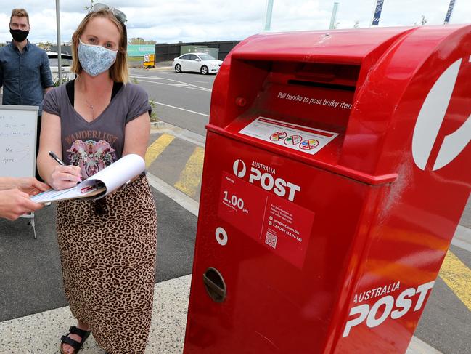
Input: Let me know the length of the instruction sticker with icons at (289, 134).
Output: 0.26 m
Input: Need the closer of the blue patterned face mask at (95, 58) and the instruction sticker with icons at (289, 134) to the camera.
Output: the instruction sticker with icons
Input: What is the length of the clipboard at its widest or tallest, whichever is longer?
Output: 0.34 m
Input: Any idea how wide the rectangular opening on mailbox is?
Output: 0.31 m
